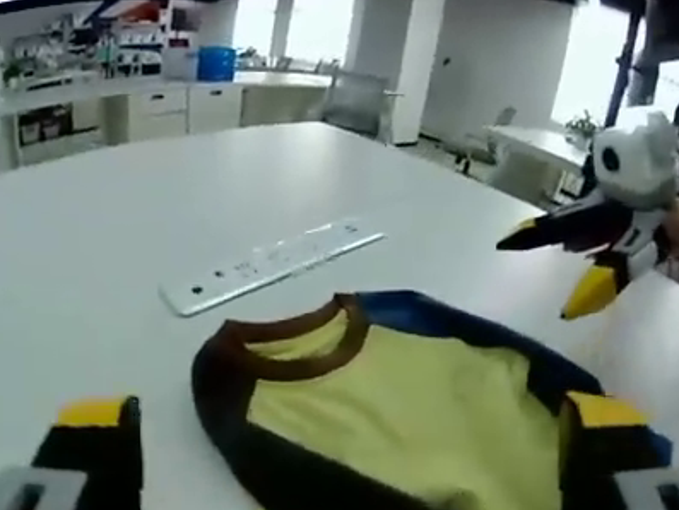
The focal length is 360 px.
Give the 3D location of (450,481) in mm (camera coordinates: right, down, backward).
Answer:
(62, 129, -169)

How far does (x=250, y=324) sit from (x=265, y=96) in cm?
271.9

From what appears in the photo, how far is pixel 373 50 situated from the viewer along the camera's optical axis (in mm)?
4000

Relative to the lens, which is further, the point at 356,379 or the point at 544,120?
the point at 544,120

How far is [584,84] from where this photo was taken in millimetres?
3501

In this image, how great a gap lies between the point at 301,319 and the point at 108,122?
8.256ft

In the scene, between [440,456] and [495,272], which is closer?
[440,456]

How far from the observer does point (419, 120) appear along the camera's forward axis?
181.35 inches

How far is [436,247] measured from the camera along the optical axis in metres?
0.49

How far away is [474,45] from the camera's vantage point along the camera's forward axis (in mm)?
4217

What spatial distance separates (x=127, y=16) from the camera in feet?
14.13

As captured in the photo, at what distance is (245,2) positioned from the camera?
18.449 ft

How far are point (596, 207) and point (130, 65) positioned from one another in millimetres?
6092

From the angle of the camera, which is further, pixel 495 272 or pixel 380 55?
pixel 380 55

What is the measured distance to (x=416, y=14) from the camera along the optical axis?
3.59 metres

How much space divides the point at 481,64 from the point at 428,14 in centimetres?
109.1

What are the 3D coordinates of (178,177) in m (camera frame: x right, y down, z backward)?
(-0.280, -0.134, -0.575)

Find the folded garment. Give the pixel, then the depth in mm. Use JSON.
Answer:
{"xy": [426, 438], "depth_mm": 217}
